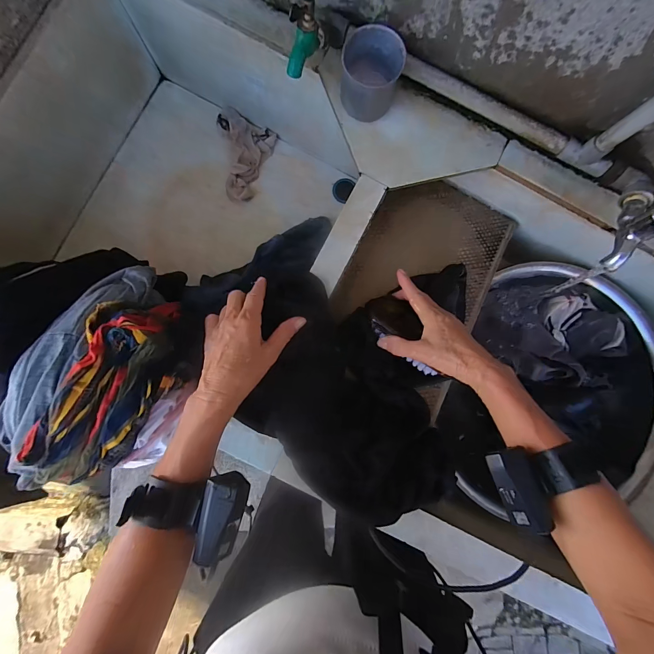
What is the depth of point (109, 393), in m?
0.322
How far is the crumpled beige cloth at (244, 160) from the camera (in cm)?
62.6
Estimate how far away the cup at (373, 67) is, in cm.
39.9
